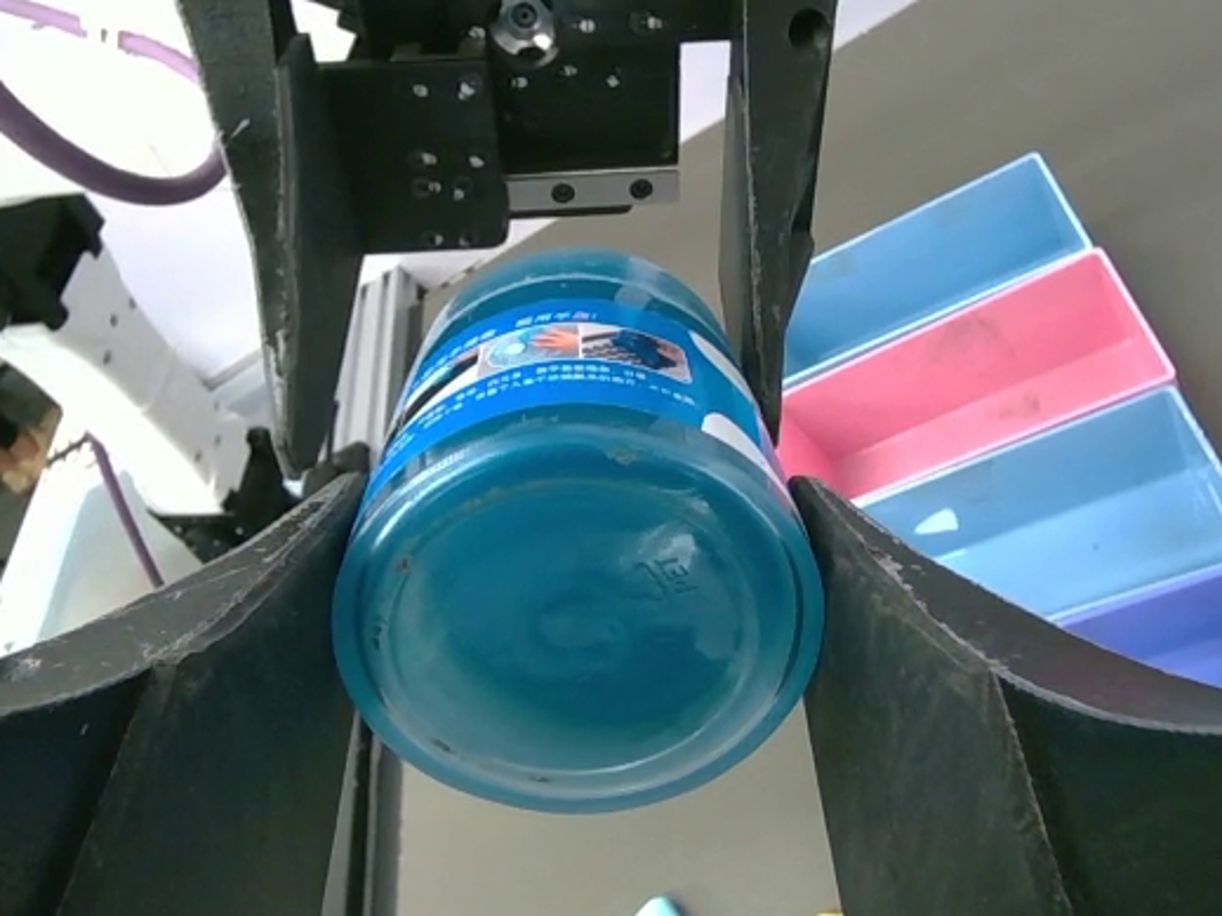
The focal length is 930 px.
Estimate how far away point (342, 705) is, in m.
0.118
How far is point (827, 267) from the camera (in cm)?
49.5
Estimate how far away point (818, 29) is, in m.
0.180
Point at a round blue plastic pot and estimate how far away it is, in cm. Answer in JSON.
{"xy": [580, 608], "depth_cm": 11.6}
